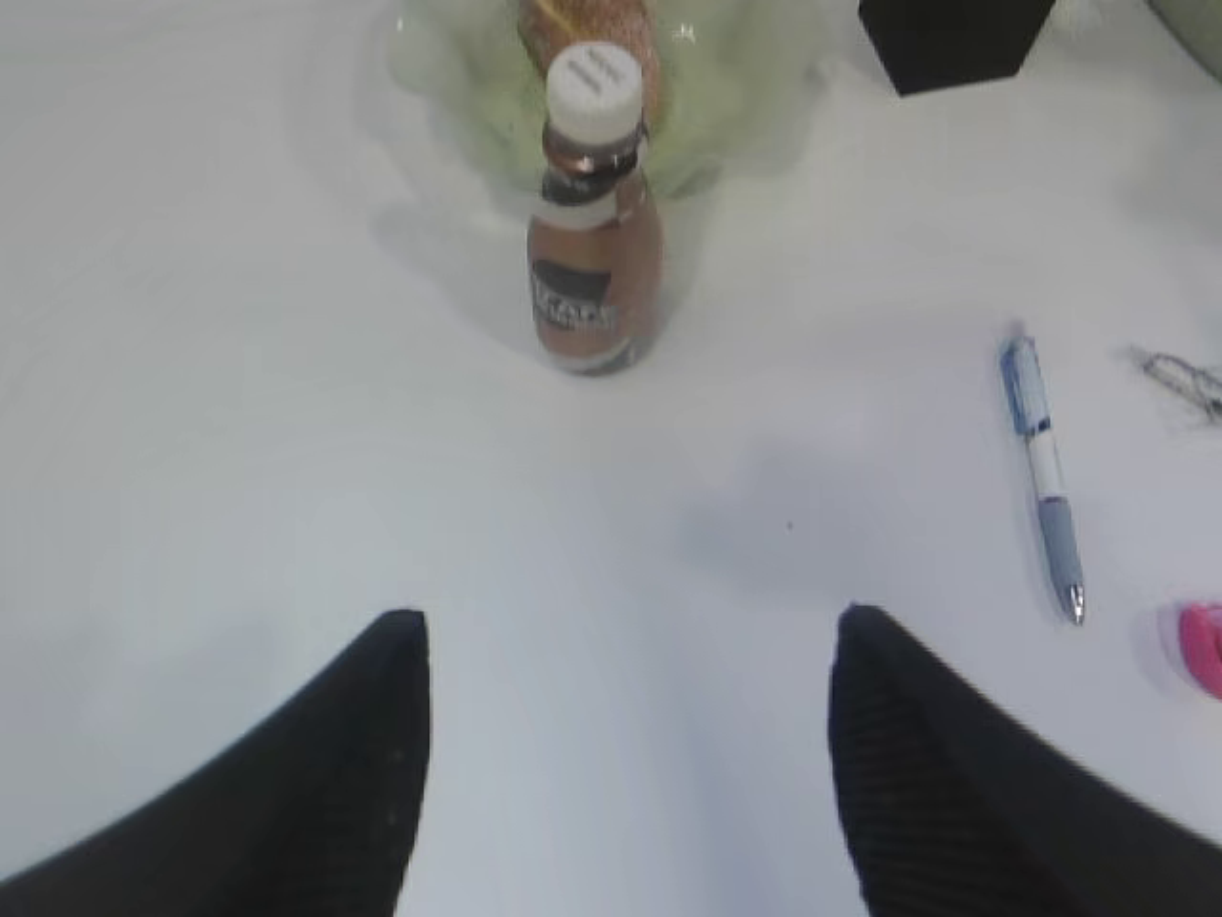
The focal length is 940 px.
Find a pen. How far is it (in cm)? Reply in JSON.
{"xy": [1020, 363], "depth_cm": 44.3}
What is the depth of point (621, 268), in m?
0.372
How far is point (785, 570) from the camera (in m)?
0.407
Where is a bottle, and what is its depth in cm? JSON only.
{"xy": [596, 228], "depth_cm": 35.2}
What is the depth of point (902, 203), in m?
0.496
